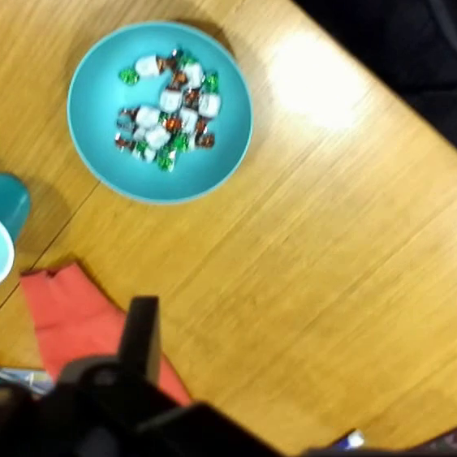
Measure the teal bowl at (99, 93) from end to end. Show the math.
Physical size ≈ 16.9 cm
Endpoints: (133, 24), (186, 201)
Size in pixels = √((186 − 133)² + (201 − 24)²) = 185 px
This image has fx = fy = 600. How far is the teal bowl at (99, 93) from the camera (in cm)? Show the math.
Depth = focal length × physical size ÷ size in pixels = 600 × 16.9 ÷ 185 = 54.8 cm
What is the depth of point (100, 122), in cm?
57.2
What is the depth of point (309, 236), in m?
0.674
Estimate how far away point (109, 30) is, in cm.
55.9
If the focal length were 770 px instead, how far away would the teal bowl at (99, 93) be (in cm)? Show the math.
Depth = focal length × physical size ÷ size in pixels = 770 × 16.9 ÷ 185 = 70.3 cm
